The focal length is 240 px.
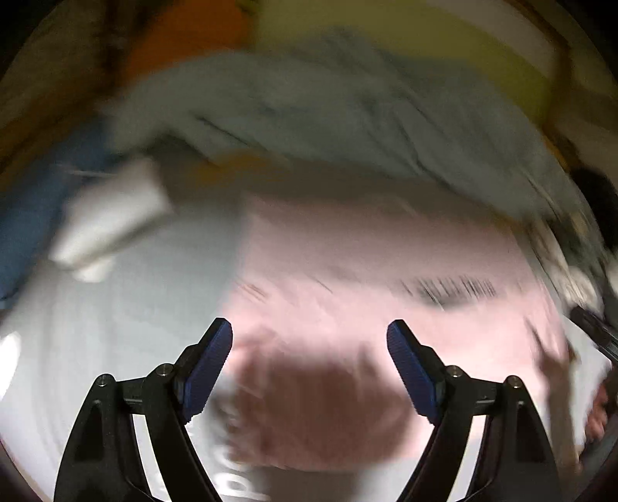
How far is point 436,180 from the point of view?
1.367 ft

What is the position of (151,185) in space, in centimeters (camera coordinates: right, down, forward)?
(-19.7, -9.1, 24.1)

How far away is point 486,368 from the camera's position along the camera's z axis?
18.3cm

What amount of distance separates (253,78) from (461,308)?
56.8 centimetres

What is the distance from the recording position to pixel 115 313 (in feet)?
0.598

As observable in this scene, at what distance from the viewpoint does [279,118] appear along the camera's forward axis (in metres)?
0.421

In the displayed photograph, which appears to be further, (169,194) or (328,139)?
(328,139)

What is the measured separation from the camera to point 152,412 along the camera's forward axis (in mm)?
48

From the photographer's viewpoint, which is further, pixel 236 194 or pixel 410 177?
pixel 410 177

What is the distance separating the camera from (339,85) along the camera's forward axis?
0.412 metres

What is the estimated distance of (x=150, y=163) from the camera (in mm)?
273

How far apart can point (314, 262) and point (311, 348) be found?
0.095 metres

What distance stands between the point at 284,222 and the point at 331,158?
0.671 ft

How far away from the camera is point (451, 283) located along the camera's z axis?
0.849ft

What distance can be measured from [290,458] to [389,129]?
20.29 inches

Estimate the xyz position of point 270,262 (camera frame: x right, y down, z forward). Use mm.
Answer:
(-40, 5, 250)

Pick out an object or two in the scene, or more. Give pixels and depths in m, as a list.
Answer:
- pale sheet (116, 309): 0.185 m
- blurred pink garment (348, 294): 0.235 m

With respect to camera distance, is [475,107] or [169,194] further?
[475,107]
